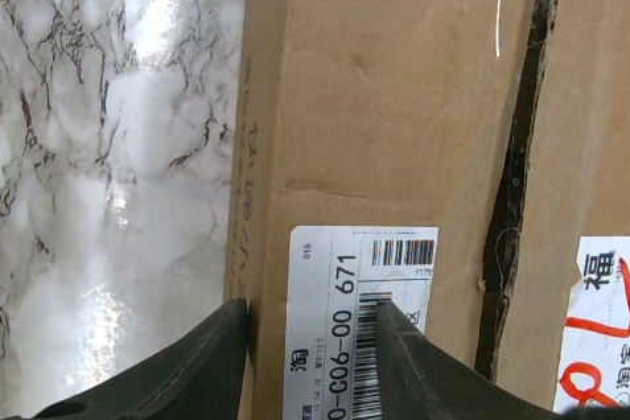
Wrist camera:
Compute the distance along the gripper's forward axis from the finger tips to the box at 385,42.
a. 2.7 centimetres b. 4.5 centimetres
b
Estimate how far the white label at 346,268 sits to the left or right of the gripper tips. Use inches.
0.4 inches to the right.
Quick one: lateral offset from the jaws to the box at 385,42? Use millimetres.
20 millimetres to the right.
